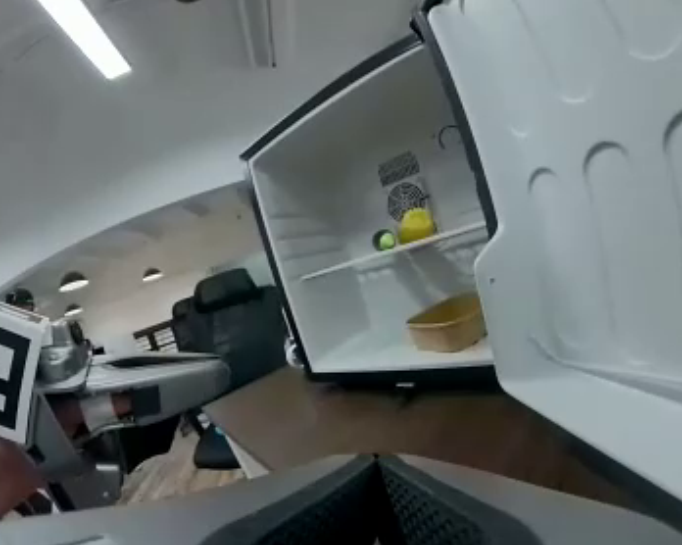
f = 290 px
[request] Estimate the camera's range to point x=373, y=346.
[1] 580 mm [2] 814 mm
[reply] [1] 580 mm
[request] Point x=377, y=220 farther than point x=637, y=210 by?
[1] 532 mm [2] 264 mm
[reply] [1] 532 mm
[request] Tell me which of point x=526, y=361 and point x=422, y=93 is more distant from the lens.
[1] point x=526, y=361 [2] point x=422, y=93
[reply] [2] point x=422, y=93
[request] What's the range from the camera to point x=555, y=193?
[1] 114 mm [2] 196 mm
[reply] [2] 196 mm
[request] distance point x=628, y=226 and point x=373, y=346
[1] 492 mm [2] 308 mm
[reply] [1] 492 mm
